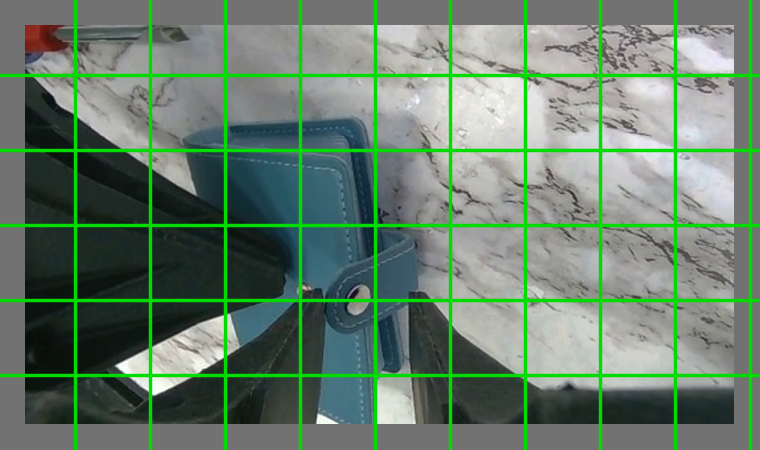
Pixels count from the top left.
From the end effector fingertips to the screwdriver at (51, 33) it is 171mm.
